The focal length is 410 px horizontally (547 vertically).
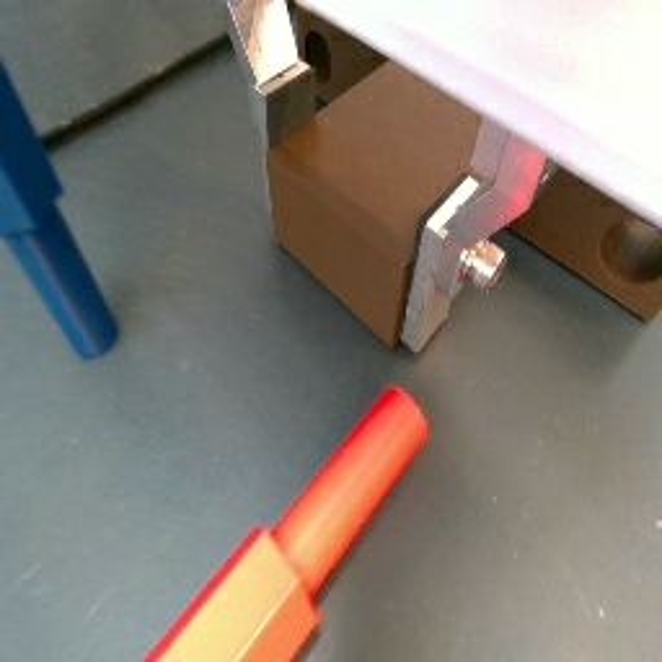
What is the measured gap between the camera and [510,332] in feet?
0.463

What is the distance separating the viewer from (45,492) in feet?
0.382

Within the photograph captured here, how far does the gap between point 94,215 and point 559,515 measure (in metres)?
0.192

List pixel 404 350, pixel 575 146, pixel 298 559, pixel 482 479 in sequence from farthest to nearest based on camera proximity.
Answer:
pixel 404 350 → pixel 482 479 → pixel 298 559 → pixel 575 146

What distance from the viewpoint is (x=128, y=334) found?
143mm

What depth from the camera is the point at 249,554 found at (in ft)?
0.290

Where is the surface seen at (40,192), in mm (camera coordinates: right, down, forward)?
(-71, -27, 101)

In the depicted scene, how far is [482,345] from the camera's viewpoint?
0.139 metres

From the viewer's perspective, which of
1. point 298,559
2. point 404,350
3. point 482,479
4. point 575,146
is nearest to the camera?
point 575,146

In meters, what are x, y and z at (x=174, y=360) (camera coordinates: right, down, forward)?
(-0.051, 0.007, 0.138)

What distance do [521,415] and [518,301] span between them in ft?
0.122

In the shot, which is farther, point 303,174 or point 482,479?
point 303,174

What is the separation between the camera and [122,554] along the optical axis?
108mm

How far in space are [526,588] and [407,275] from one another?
0.072 m

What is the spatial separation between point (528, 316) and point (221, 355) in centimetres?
10.9

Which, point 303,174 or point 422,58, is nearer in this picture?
point 422,58

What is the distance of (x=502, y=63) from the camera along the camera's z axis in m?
0.065

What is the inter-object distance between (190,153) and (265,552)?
15.5cm

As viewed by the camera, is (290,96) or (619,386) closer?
(619,386)

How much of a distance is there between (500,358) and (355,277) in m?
0.053

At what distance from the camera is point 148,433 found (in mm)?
125

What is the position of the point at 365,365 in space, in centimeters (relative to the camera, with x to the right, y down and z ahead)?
(1.4, 0.8, 13.6)

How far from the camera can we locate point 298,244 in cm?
15.5
